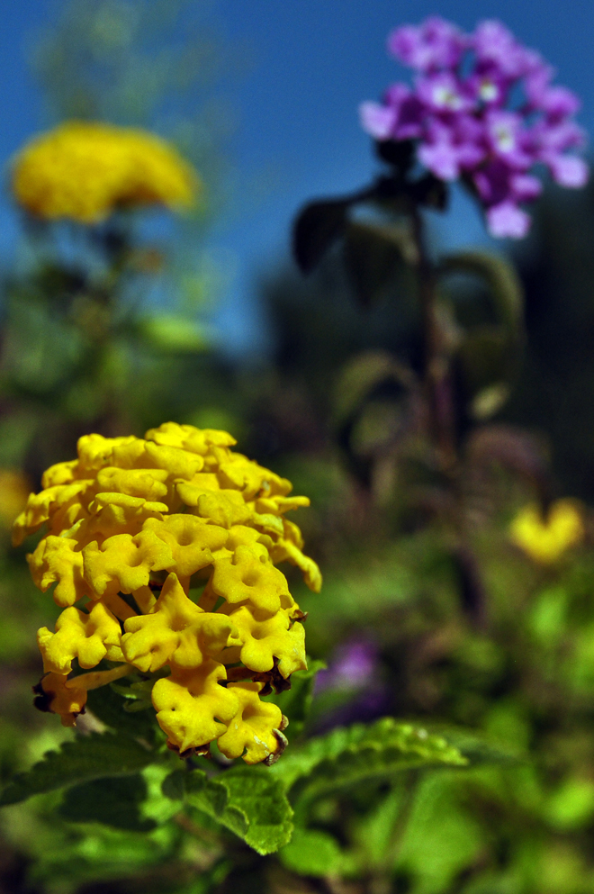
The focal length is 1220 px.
Prompt: Say how far the green leaf at (361, 757) is from the purple flower cluster at (481, 116).
Response: 8.9cm

Prompt: I need to know which is nearer the camera, the green leaf at (361, 757) or the purple flower cluster at (481, 116).
Response: The green leaf

Prompt: Tell me the distance from the viewpoint to the point at (119, 484).
Response: 10.9cm

Prompt: Estimate the distance that separates the point at (119, 484) and the point at (236, 517).
Response: 1.1cm

Prompt: How far are the point at (257, 518) and the point at (514, 612) from each other?
Response: 12.7cm

Prompt: Is the point at (257, 518) out past 20cm from the camera? Return a boolean.
Response: False

Prompt: How do the point at (236, 517) and the point at (514, 612) compare, which is closer to the camera?
Response: The point at (236, 517)

